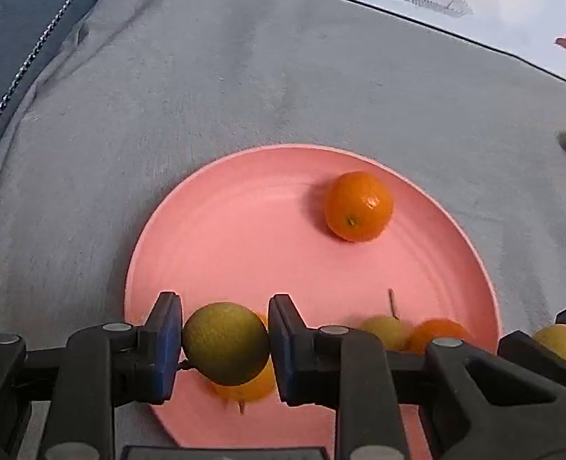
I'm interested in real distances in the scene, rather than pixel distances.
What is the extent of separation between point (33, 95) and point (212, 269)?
151 mm

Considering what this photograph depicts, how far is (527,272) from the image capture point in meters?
0.317

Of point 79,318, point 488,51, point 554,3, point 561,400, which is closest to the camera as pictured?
point 561,400

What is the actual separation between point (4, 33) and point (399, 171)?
25.5 centimetres

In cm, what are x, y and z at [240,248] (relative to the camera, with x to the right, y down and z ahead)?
(-2.2, 1.0, 27.0)

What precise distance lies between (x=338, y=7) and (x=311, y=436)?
13.43 inches

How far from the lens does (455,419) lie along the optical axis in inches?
3.08

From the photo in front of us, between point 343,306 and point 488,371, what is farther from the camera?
point 343,306

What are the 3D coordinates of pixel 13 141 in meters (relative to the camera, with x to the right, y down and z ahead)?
(-0.146, -0.046, 0.251)

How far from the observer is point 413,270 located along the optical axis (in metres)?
0.291

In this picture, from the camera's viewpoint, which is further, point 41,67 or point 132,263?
point 41,67

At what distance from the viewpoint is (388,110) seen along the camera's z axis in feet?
1.196

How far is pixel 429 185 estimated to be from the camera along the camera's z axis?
0.338 meters

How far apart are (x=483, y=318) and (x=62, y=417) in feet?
0.810

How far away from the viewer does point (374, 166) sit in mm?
299

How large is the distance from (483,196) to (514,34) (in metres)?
0.231

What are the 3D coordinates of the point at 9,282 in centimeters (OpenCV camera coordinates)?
(-12.5, 2.7, 21.4)

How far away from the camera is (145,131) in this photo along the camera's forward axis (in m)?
0.293

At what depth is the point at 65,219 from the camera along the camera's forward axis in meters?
0.245

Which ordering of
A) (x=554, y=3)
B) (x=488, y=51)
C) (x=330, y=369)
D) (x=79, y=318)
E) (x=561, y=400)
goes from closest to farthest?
(x=561, y=400), (x=330, y=369), (x=79, y=318), (x=488, y=51), (x=554, y=3)

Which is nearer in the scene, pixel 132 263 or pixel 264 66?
pixel 132 263

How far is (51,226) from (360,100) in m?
0.230

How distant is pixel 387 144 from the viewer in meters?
0.347
